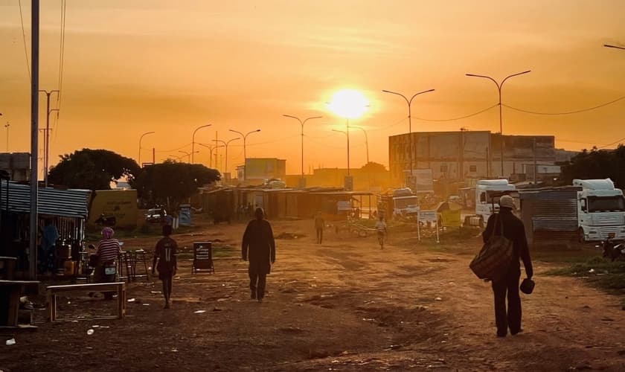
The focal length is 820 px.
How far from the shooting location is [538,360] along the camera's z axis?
9609 millimetres

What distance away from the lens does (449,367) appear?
9.79 meters

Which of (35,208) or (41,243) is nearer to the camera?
(35,208)

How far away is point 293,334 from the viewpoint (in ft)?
42.0

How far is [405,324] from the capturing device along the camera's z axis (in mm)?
14516

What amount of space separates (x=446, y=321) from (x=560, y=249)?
22.1 metres

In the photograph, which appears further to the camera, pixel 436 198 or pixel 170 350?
pixel 436 198

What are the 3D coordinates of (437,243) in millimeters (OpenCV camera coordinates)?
(6002, 2760, 39125)

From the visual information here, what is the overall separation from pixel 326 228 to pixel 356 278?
119 feet

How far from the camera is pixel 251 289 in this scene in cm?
1728

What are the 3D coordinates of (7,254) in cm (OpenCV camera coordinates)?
(-833, 188, 2230)

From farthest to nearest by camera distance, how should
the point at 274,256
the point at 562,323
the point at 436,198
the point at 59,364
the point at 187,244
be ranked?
1. the point at 436,198
2. the point at 187,244
3. the point at 274,256
4. the point at 562,323
5. the point at 59,364

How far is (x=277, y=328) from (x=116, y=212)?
5077cm

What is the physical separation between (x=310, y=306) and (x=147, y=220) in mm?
54002

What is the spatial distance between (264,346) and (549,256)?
879 inches

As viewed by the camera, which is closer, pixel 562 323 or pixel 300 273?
pixel 562 323

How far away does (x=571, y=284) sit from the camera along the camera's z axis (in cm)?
1930

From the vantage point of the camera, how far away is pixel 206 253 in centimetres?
2541

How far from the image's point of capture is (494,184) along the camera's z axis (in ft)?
147

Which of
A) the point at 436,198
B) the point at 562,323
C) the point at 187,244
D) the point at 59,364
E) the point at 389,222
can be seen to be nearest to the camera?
the point at 59,364

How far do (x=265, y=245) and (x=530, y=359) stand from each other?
7.88m

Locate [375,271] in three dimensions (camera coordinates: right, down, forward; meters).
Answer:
(1.97, 2.67, 25.58)

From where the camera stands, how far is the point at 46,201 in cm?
2381
